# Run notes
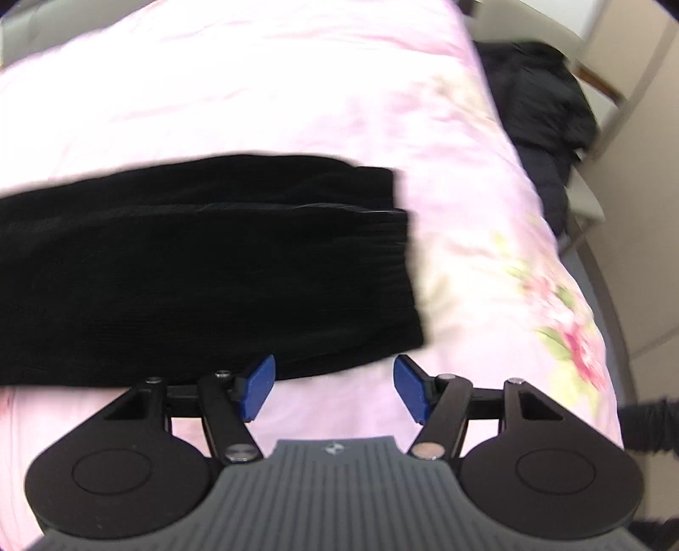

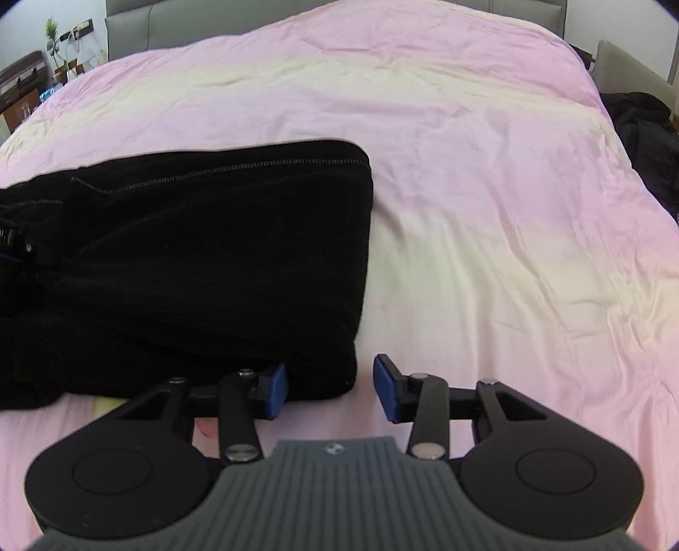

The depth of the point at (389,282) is 21.1 cm.
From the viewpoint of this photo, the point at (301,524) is 3.7 cm away.
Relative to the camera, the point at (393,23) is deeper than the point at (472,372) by 40.5 cm.
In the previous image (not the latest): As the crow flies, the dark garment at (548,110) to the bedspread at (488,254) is 60.3 cm.
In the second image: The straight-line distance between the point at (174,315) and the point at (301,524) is 12.1 cm.
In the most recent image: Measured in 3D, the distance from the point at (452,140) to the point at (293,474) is 38.1 cm.
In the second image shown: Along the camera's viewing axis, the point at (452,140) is 33.1 cm out.
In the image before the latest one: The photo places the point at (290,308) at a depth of 21.7 cm.
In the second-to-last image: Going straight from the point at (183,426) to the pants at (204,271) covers 11.0 cm.
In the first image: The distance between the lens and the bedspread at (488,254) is 26.3 cm.
